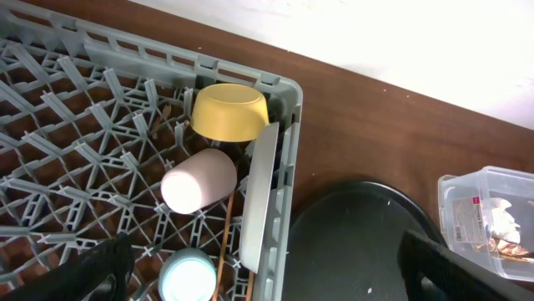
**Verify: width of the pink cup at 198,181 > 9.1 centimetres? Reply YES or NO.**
NO.

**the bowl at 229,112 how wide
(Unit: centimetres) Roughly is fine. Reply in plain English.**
The width of the bowl at 229,112 is 11 centimetres.

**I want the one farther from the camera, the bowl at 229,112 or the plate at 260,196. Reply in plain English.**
Between the bowl at 229,112 and the plate at 260,196, the one lying at greater depth is the bowl.

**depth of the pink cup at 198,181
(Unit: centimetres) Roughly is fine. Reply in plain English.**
The camera is separated from the pink cup at 198,181 by 33 centimetres.

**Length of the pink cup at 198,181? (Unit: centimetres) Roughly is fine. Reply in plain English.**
Lengthwise, the pink cup at 198,181 comes in at around 10 centimetres.

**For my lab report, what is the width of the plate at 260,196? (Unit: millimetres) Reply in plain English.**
Measured across, the plate at 260,196 comes to 25 millimetres.

